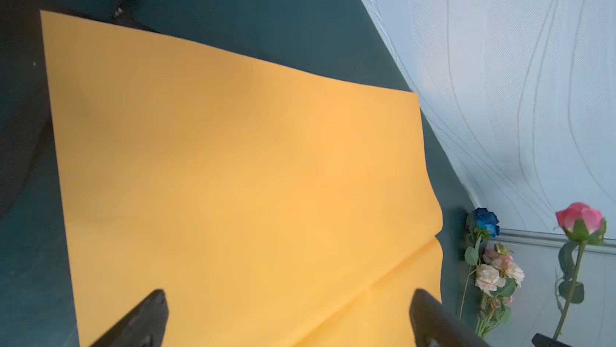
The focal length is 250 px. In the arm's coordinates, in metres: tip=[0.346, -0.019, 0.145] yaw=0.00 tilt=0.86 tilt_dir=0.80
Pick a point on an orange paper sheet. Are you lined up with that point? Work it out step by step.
Orange paper sheet: pixel (248, 195)
Spot straight below the gripper: (180, 249)
Gap right in the picture: about 0.061 m
Gap up in the picture: about 0.040 m
Picture right, in the arm's axes = (cos(yaw), sin(yaw)) = (cos(0.00), sin(0.00)) = (1.000, 0.000)
Picture up, in the arm's axes = (-sin(yaw), cos(yaw)) = (0.000, 1.000)
Move = gap right * picture right + gap up * picture up = 0.061 * (1.000, 0.000) + 0.040 * (0.000, 1.000) = (0.061, 0.040) m
Goal = tip + move = (0.346, -0.019) + (0.061, 0.040) = (0.407, 0.021) m
Length of the move = sqrt(0.061^2 + 0.040^2) = 0.073 m
Lined up (within 0.02 m)? 0.073 >= 0.02, so no
